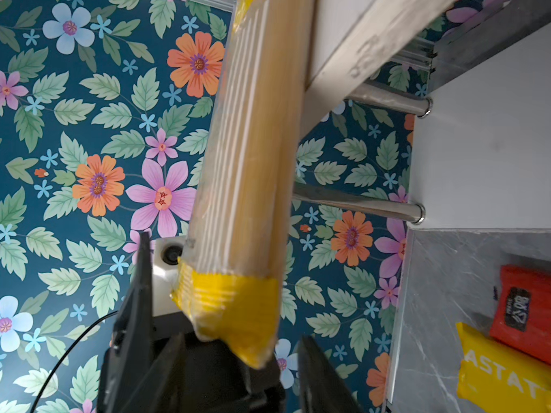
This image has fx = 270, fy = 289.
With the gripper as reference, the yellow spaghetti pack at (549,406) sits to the right.
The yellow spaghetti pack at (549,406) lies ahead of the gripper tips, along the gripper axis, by 7.1 cm.
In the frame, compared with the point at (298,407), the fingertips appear higher.
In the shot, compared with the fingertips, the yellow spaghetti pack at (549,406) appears lower.
